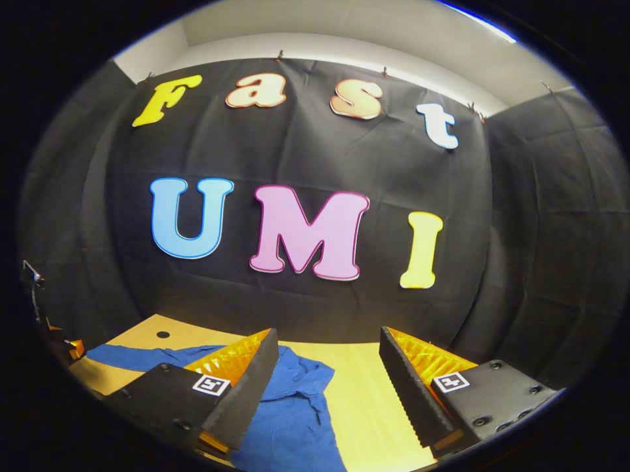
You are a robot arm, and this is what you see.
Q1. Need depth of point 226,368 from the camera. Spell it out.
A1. eighty millimetres

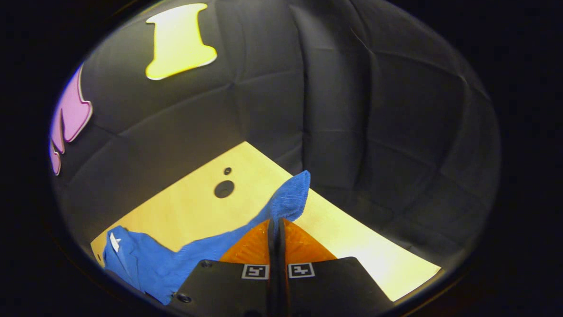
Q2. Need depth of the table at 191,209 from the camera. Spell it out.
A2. two hundred seventy-nine millimetres

